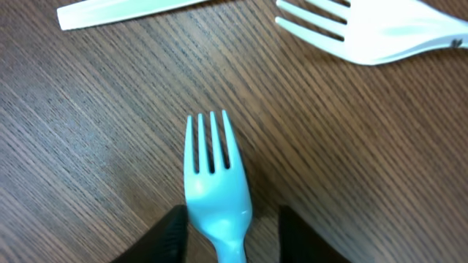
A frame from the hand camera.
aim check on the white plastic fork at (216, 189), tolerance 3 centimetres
yes

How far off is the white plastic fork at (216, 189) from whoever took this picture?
The depth is 9.5 centimetres.

